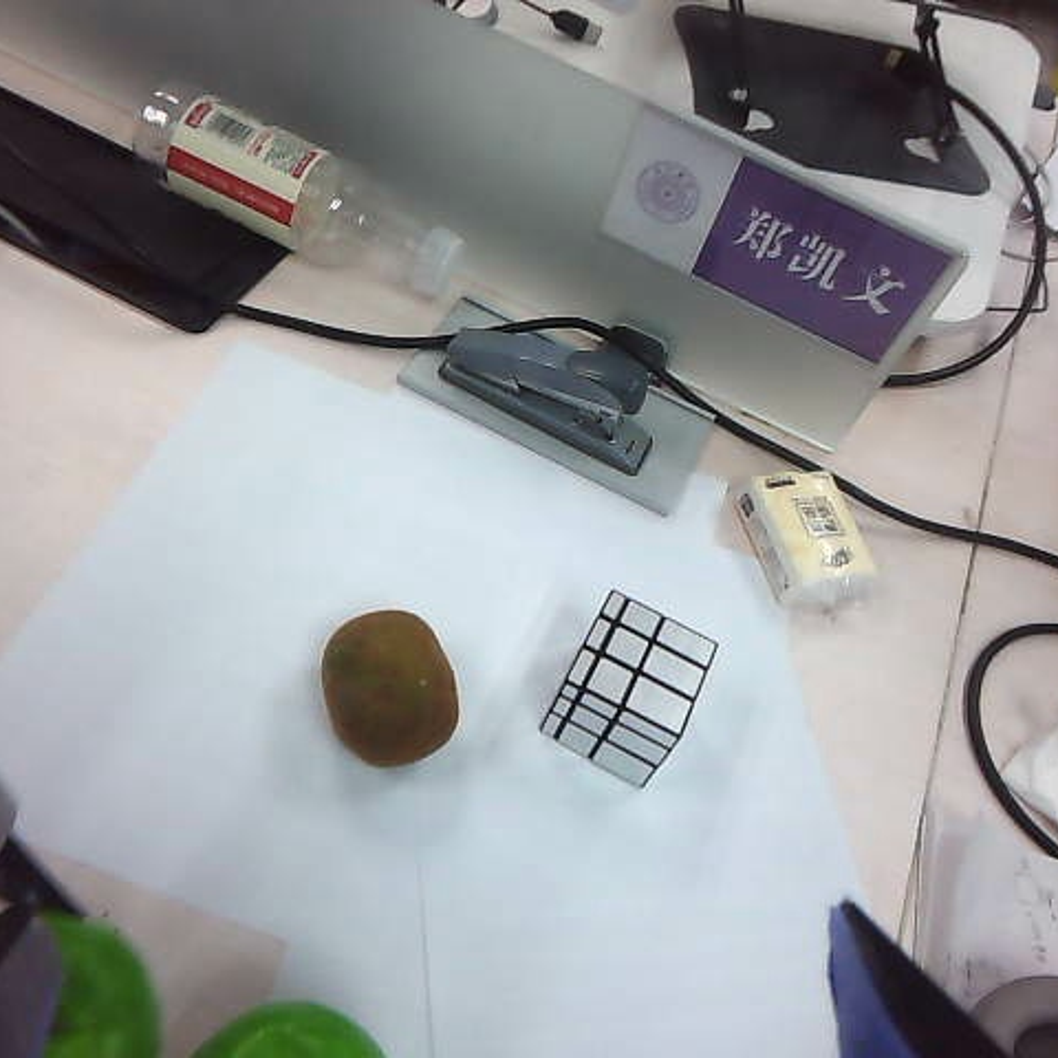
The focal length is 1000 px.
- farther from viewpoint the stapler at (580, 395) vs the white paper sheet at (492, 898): the stapler
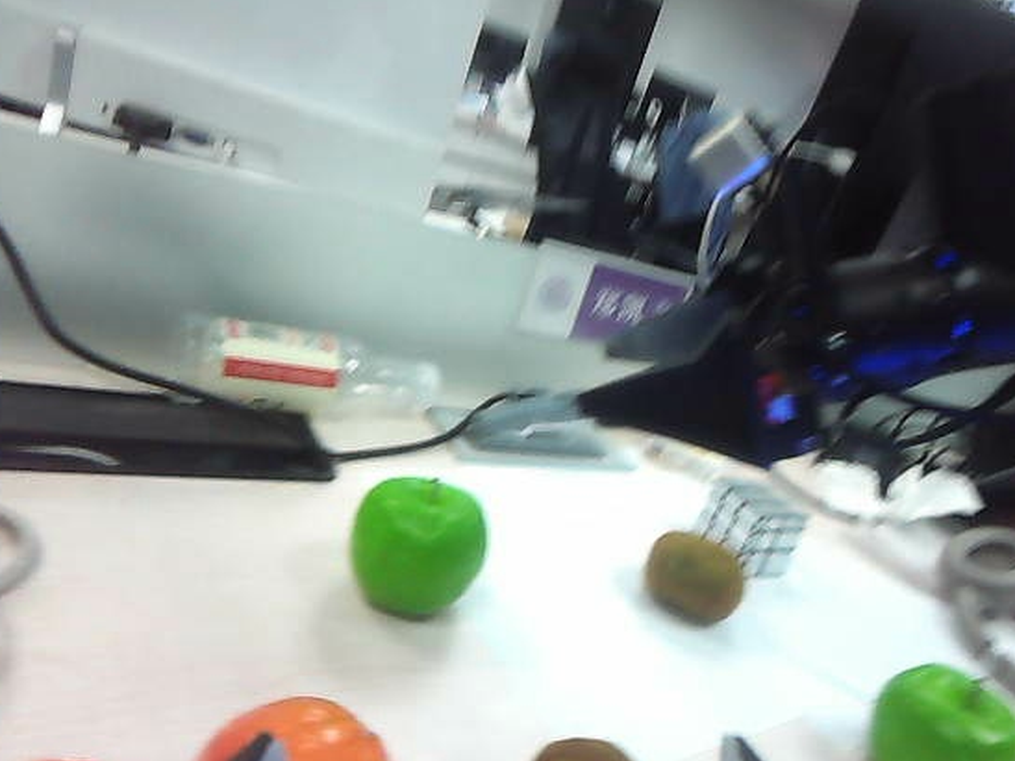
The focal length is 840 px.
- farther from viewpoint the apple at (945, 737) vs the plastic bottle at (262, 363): the plastic bottle
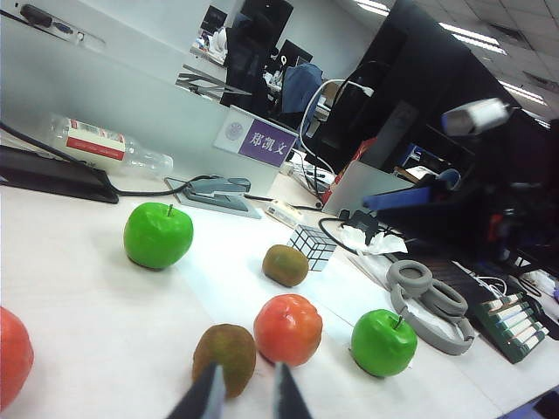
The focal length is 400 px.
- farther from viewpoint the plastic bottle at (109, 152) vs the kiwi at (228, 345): the plastic bottle
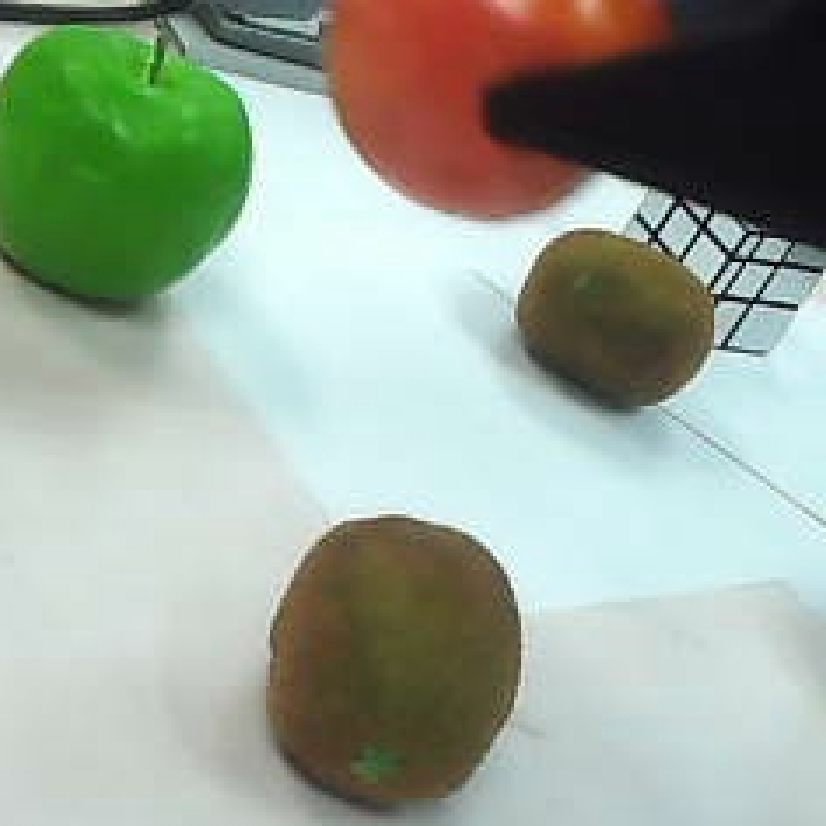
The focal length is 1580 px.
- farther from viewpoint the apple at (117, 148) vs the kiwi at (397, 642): the apple
